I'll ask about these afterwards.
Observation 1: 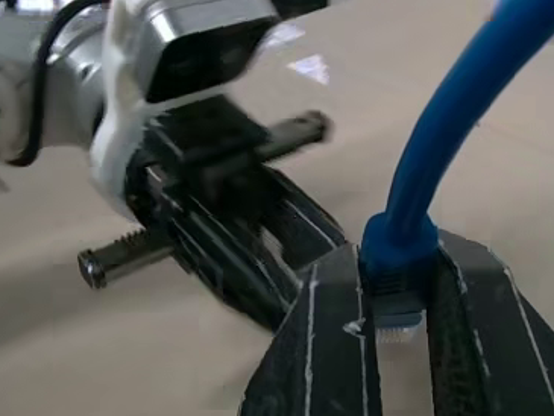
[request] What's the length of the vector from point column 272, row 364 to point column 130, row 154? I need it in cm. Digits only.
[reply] 17.1
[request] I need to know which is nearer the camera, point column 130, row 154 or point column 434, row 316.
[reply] point column 434, row 316
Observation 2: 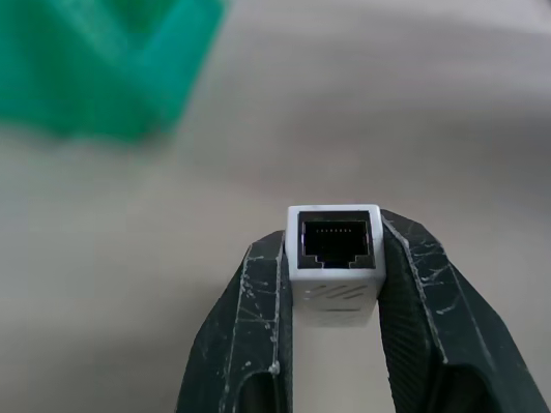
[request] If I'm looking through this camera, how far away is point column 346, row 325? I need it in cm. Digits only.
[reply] 10.0
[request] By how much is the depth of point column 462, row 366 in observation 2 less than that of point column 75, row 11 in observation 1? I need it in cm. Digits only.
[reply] 21.9
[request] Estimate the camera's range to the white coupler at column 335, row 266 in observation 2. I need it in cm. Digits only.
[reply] 8.3
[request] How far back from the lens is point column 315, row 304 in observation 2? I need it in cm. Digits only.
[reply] 9.2
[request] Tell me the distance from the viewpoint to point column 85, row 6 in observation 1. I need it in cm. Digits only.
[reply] 27.6
